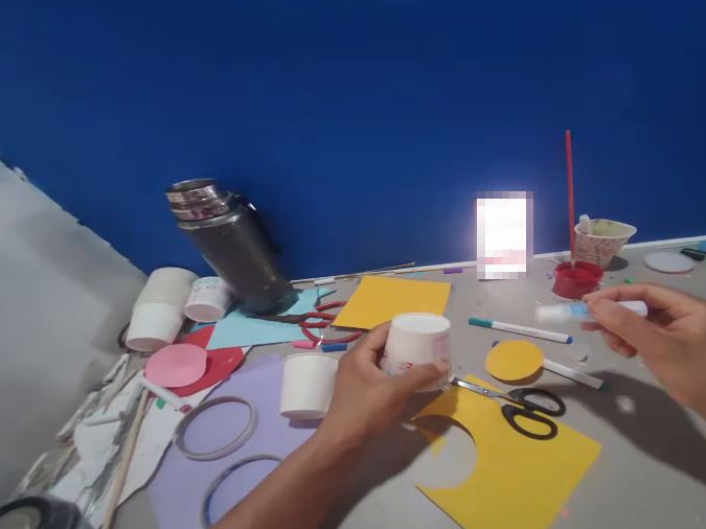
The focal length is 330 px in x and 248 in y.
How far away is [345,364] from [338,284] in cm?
31.3

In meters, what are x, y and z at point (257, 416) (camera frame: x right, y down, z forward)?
(-0.105, 0.224, 0.356)

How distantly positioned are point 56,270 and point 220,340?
0.224m

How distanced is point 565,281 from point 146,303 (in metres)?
0.602

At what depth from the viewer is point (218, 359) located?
0.452m

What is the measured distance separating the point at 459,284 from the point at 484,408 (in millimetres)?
267

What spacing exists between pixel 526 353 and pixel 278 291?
1.208ft

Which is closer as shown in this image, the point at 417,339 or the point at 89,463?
the point at 417,339

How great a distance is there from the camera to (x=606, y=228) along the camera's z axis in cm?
46.3

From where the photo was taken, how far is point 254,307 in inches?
21.05

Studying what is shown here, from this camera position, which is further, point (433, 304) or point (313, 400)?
point (433, 304)

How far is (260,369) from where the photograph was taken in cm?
41.9

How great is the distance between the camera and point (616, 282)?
43.9cm

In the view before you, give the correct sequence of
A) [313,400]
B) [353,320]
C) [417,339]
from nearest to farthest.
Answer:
[417,339] < [313,400] < [353,320]

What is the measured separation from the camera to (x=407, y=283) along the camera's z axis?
532 millimetres

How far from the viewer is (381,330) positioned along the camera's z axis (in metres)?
0.286

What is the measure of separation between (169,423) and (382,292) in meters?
0.341

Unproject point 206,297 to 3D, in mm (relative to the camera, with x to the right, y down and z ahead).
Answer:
(-211, 67, 519)

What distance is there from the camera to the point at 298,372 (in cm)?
35.2

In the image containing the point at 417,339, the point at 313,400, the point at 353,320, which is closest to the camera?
the point at 417,339

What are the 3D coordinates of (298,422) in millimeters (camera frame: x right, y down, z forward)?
(-59, 225, 338)

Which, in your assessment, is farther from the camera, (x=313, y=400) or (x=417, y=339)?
(x=313, y=400)

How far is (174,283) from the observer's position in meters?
0.556
